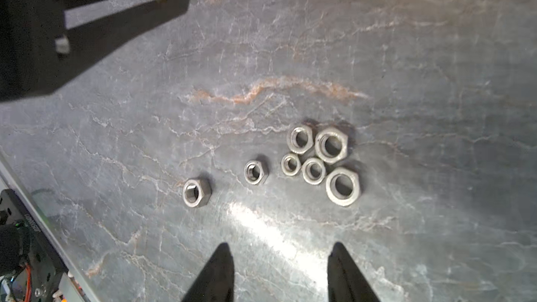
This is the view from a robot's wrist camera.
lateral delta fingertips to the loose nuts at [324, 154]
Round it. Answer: Right 3 cm.
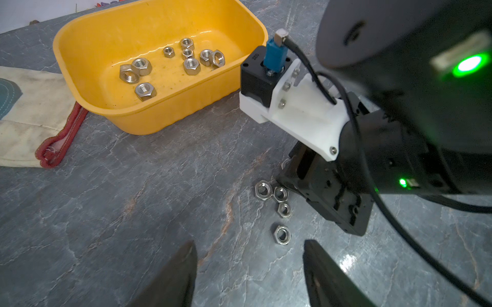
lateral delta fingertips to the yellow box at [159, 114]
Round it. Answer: Left 10 cm.
